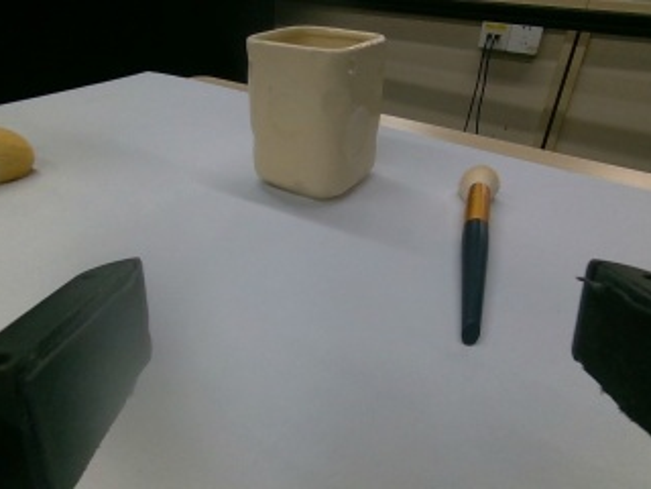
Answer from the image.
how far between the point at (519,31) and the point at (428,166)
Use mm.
1156 millimeters
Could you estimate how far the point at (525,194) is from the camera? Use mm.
353 millimeters
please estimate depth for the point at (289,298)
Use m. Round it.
0.24 meters
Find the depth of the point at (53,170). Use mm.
370 millimeters
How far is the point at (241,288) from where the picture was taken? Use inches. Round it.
10 inches
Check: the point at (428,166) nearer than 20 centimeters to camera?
No
